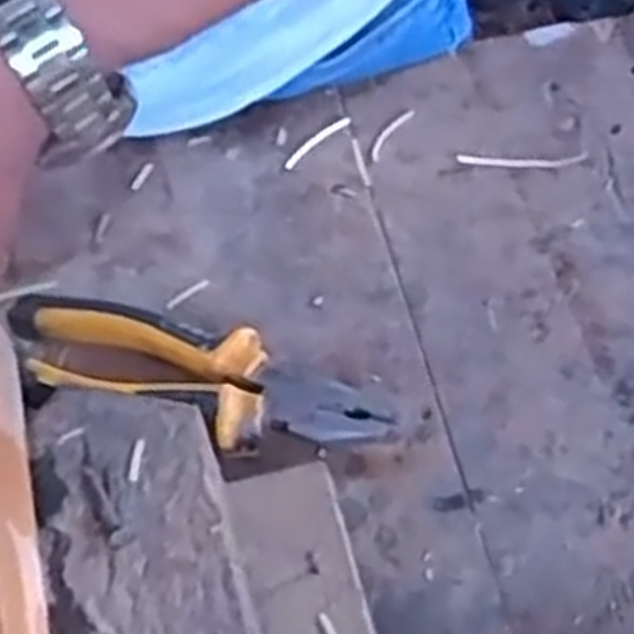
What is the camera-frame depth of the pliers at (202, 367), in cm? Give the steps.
Edge pixels: (15, 301), (388, 438)
Actual size across the view ~ 16.0 cm
Size in pixels = sqrt((388 - 15)**2 + (438 - 301)**2) = 397 px
Focal length ~ 1160 px
Depth = focal length * actual size / size in pixels = 1160 * 16.0 / 397 = 46.8 cm
